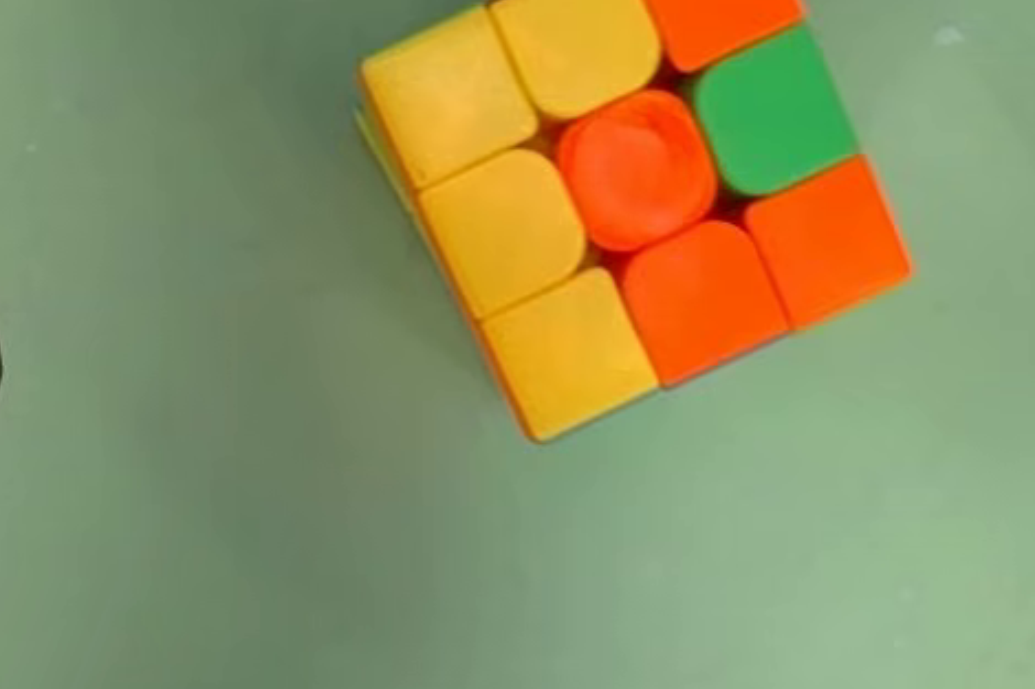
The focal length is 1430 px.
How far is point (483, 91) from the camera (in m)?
0.18
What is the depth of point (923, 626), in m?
0.25
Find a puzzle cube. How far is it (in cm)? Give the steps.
Pixel: (602, 122)
Edges: (437, 261), (831, 79)
Span in pixels = sqrt((831 - 437)^2 + (261 - 79)^2) = 434 px
Actual span: about 5.6 cm
Depth = focal length * actual span / span in pixels = 1430 * 5.6 / 434 = 18.5 cm
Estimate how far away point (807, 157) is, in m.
0.18
